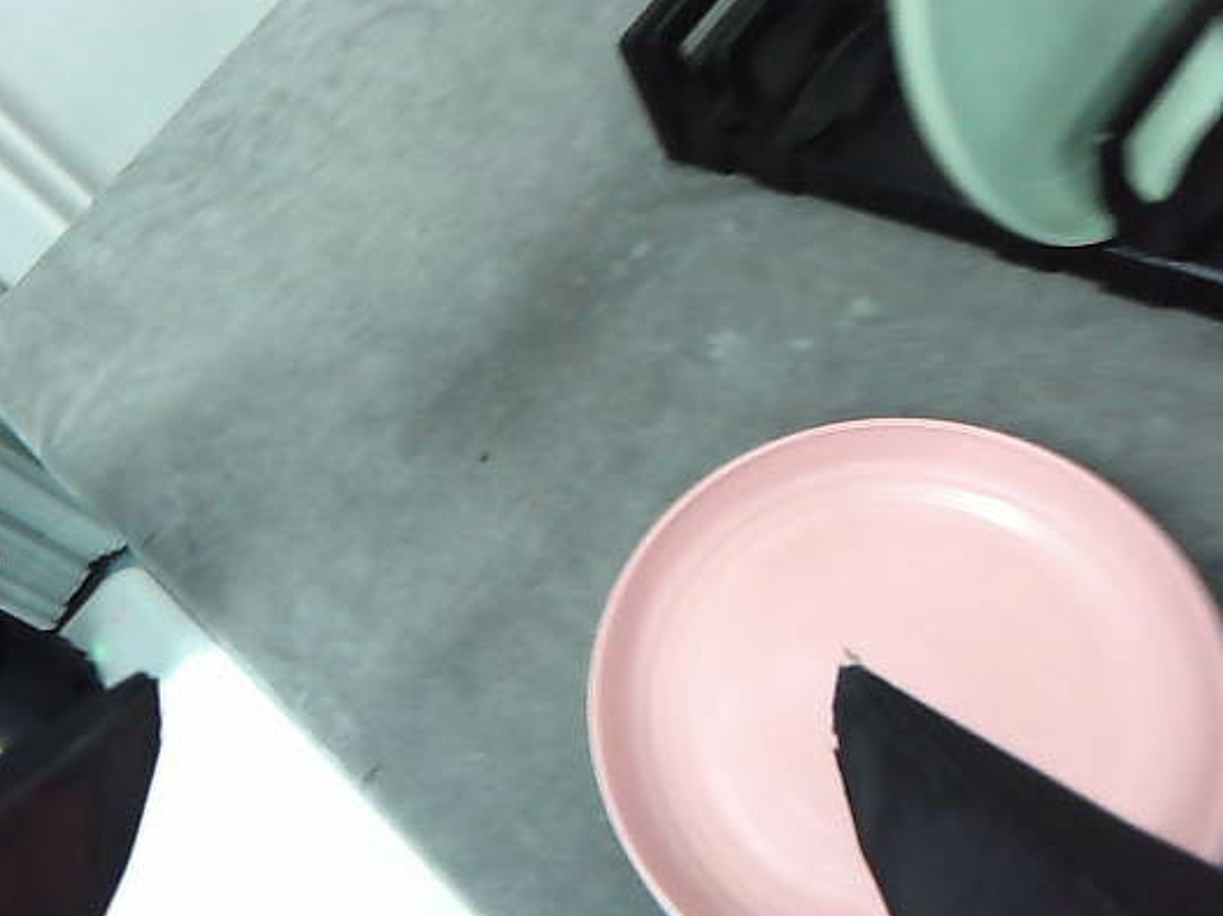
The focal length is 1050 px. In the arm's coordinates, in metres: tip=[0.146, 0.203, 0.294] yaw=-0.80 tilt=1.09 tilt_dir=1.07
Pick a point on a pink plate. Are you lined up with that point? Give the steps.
Pink plate: pixel (952, 554)
Going straight down, the gripper lands: below the picture
Gap right in the picture ≈ 0.041 m
Gap up in the picture ≈ 0.150 m
Picture right, in the arm's axes = (cos(yaw), sin(yaw)) = (cos(-0.80), sin(-0.80)) = (0.697, -0.717)
Picture up, in the arm's axes = (-sin(yaw), cos(yaw)) = (0.717, 0.697)
Move = gap right * picture right + gap up * picture up = 0.041 * (0.697, -0.717) + 0.150 * (0.717, 0.697) = (0.136, 0.075) m
New position = tip + move = (0.146, 0.203) + (0.136, 0.075) = (0.282, 0.278) m
Length of the move = sqrt(0.136^2 + 0.075^2) = 0.155 m
Lined up (within 0.02 m)? 0.155 >= 0.02, so no
